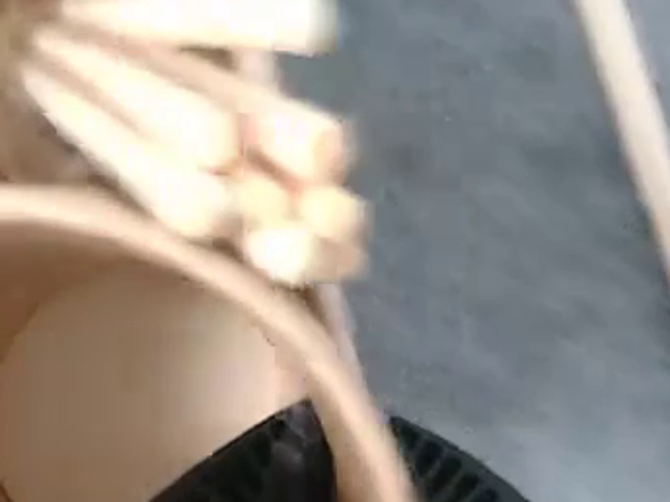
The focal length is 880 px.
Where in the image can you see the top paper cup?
(69, 417)

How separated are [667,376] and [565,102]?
0.280ft

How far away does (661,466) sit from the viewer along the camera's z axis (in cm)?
25.2

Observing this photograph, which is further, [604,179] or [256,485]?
[604,179]

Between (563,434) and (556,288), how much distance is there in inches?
1.69

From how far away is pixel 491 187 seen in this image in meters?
0.26

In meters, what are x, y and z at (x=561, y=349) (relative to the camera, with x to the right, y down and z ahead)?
(0.066, 0.029, 0.254)

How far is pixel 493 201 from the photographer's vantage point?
25.6cm

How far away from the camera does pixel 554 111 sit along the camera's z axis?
0.26 metres

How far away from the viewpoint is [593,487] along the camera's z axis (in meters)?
0.25

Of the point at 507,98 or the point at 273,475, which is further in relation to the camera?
the point at 507,98

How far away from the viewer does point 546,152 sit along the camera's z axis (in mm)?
256

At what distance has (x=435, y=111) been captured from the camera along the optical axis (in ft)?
0.84

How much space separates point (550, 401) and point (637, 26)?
0.368 feet

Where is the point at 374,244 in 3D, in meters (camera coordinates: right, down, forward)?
(0.012, -0.002, 0.256)

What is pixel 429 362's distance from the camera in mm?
255

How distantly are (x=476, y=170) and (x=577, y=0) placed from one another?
5.7 cm
